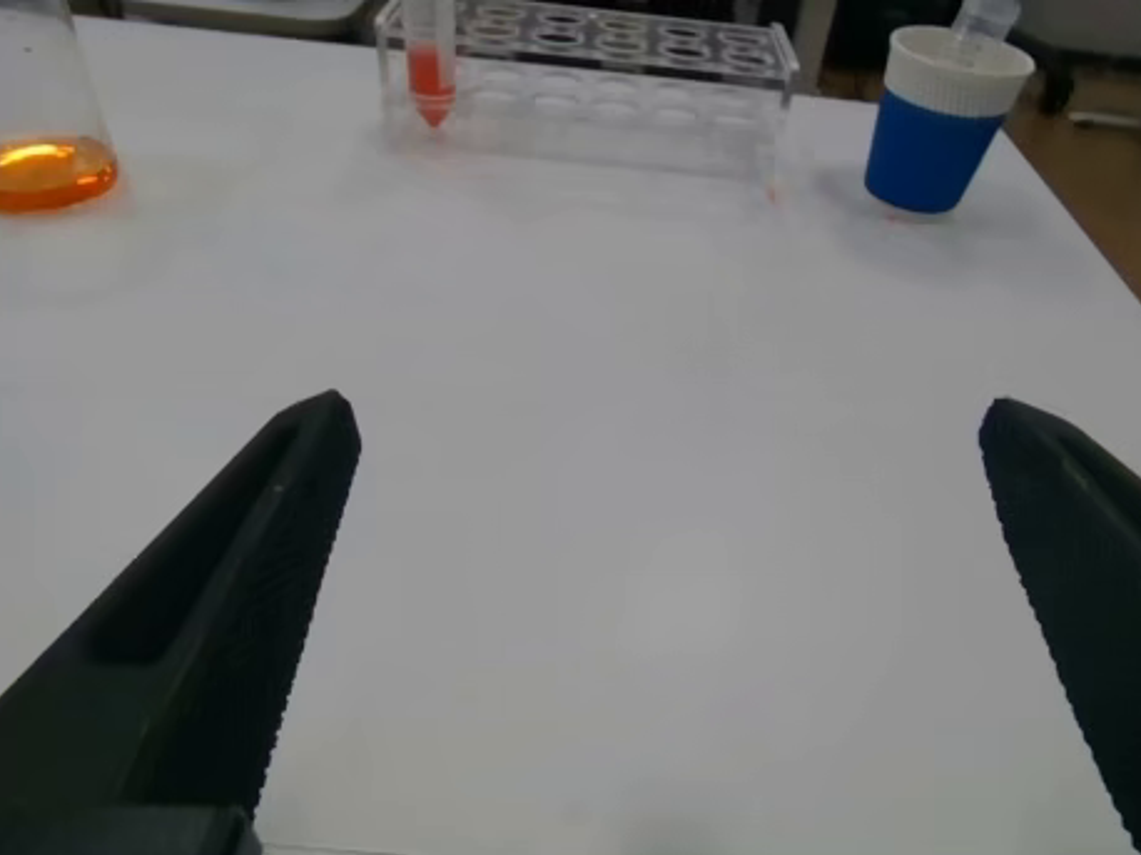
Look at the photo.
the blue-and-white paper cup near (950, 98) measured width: 63 millimetres
